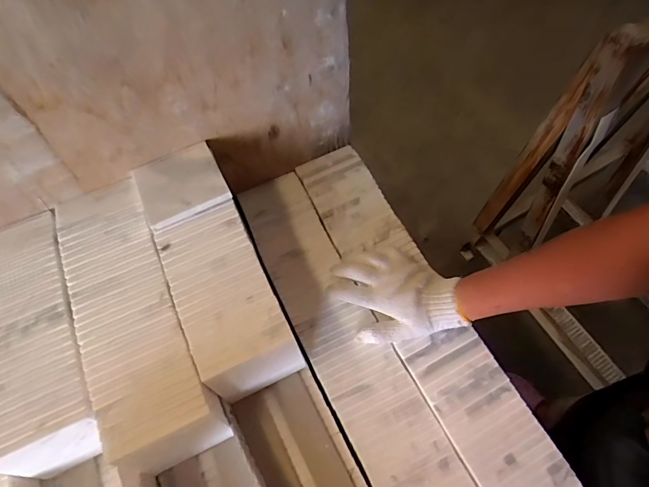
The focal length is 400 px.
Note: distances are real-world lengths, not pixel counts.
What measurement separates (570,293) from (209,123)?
0.459 m

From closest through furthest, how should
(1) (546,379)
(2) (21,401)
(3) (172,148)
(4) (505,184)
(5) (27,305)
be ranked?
(2) (21,401), (5) (27,305), (3) (172,148), (4) (505,184), (1) (546,379)

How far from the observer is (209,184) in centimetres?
48.1

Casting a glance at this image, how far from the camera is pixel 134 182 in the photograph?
0.496 m

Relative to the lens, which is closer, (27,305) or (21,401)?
(21,401)

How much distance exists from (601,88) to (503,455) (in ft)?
2.134

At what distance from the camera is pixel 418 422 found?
1.531 ft

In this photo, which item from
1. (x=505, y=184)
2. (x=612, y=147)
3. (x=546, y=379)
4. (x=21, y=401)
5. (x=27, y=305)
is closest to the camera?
(x=21, y=401)

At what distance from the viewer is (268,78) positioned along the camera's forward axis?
0.501 m

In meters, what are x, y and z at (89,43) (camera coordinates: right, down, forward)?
(-0.227, -0.194, 0.384)

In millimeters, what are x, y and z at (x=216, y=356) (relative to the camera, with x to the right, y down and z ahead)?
(-111, 116, 405)

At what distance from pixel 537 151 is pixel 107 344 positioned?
951 mm

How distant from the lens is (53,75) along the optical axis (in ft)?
1.267

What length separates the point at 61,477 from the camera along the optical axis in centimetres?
45.2

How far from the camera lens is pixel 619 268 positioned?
0.353 metres

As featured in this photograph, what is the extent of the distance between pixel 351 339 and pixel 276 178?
11.05 inches

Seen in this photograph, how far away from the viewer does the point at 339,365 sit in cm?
50.1

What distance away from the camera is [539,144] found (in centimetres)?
92.3

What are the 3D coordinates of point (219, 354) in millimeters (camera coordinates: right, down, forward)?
(-108, 114, 407)

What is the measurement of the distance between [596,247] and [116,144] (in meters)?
0.521

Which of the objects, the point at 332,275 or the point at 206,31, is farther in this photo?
the point at 332,275

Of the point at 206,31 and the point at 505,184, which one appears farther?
the point at 505,184

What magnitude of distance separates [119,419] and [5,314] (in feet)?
0.597
